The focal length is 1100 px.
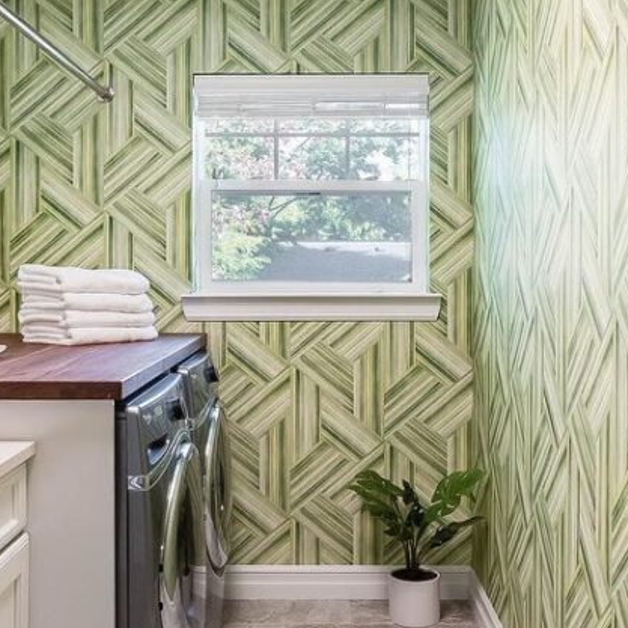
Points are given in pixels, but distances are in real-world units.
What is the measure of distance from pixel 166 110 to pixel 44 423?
7.05 ft

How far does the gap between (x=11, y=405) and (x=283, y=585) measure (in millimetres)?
2099

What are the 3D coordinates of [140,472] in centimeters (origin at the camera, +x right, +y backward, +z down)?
(-36, -227, 33)

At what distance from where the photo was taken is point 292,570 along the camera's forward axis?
409cm

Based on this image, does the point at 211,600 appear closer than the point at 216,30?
Yes

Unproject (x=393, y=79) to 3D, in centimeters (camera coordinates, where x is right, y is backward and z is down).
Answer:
(29, -415, -86)

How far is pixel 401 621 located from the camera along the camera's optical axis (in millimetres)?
3779

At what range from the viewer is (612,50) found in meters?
2.24

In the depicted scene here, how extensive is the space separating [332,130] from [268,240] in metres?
0.47

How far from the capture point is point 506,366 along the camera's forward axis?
3471 mm

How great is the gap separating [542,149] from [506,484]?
111cm

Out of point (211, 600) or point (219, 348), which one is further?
point (219, 348)

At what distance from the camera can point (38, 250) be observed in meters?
4.12

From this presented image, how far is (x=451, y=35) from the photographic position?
13.7 feet

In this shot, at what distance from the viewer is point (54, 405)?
7.33 feet

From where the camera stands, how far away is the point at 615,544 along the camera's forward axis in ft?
6.97

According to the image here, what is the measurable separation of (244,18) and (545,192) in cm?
171

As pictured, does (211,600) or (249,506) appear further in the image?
(249,506)

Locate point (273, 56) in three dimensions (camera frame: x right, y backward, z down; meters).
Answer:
(-0.15, -4.15, -0.95)

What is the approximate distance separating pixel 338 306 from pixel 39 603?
2.13 meters

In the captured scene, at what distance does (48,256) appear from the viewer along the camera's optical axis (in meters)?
4.11
